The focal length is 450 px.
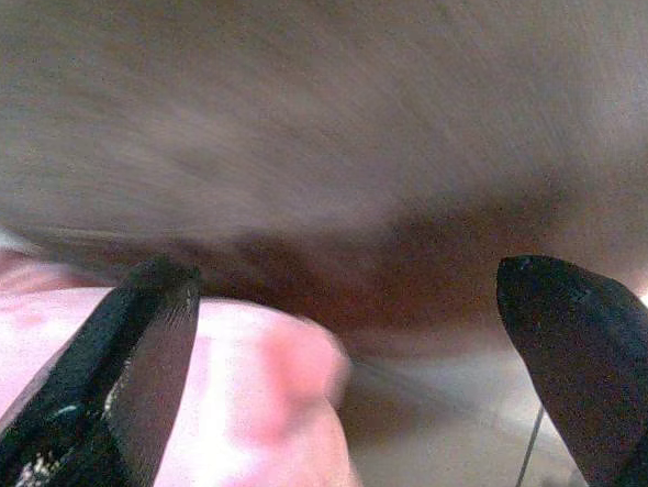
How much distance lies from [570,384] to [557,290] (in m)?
0.02

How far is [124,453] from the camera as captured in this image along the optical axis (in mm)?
66

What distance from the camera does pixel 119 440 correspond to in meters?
0.06

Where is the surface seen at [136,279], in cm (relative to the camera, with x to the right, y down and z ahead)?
(-3.4, 0.7, 8.1)

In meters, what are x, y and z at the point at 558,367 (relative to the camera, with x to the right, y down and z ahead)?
(0.044, 0.023, 0.083)

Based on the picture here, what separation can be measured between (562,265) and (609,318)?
1.7cm

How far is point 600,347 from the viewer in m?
0.07

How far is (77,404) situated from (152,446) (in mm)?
23

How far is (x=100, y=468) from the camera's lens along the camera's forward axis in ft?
0.20

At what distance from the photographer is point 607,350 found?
0.07 meters

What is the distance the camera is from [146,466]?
74 millimetres

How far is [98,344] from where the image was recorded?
64mm

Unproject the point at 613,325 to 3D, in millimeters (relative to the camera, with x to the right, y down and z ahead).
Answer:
(45, 13, 69)

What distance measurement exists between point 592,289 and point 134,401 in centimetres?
7.7

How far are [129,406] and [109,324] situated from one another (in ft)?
0.04

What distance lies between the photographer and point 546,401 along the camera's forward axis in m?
0.09

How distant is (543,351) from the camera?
0.09m

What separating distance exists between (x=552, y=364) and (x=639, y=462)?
23 millimetres
